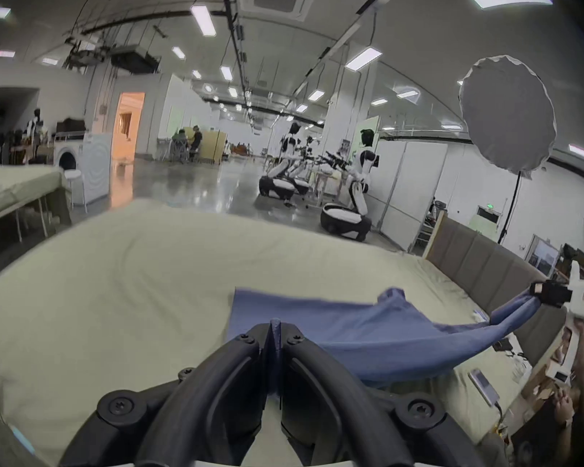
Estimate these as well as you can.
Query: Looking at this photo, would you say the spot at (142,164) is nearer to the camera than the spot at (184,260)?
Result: No.
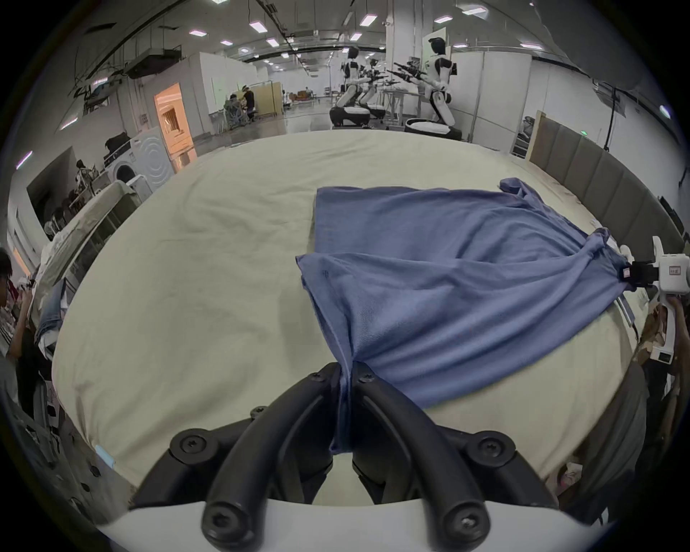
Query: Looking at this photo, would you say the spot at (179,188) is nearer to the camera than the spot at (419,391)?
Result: No.
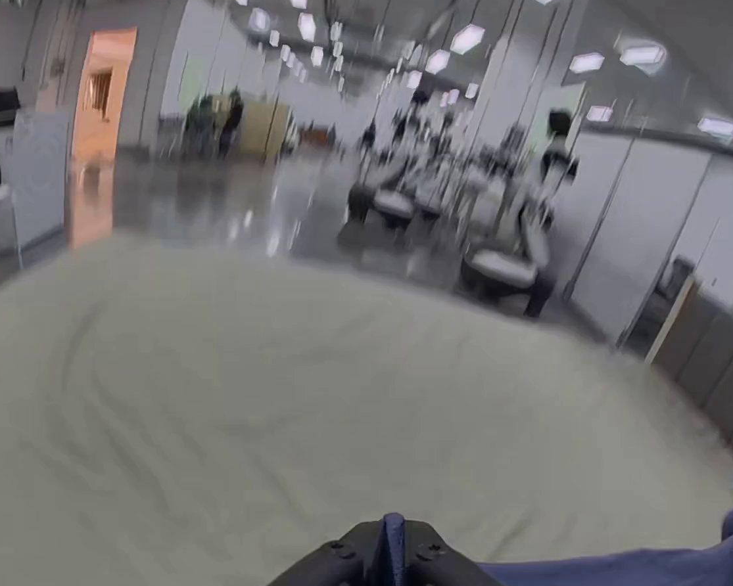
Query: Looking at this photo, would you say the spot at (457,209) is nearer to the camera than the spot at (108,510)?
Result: No.
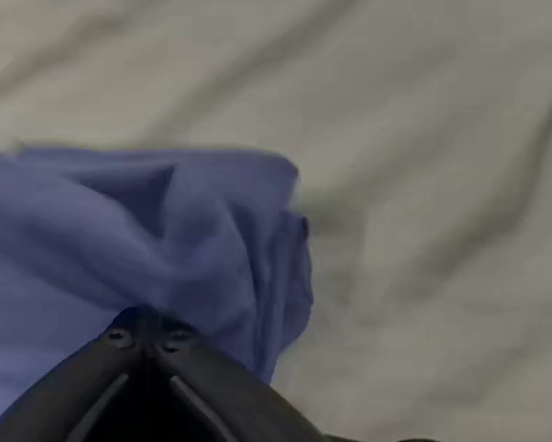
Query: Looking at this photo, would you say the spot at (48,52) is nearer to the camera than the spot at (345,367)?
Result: No.
